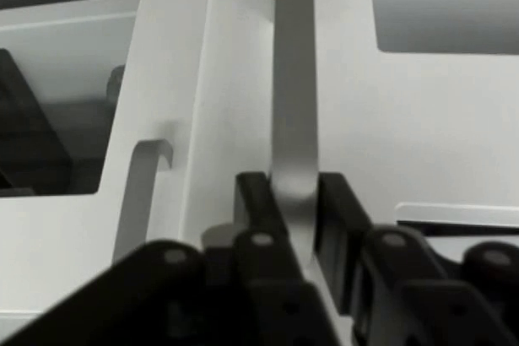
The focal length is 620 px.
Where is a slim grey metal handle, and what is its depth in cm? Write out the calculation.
Pixel: (296, 156)
Endpoints: (272, 118), (316, 118)
Size in the image = 316 − 272 = 44 px
Actual size ≈ 1.2 cm
Depth = focal length × actual size ÷ size in the image = 620 × 1.2 ÷ 44 = 16.9 cm
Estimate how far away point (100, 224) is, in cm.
30.6
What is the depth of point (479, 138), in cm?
19.6
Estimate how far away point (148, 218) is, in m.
0.285
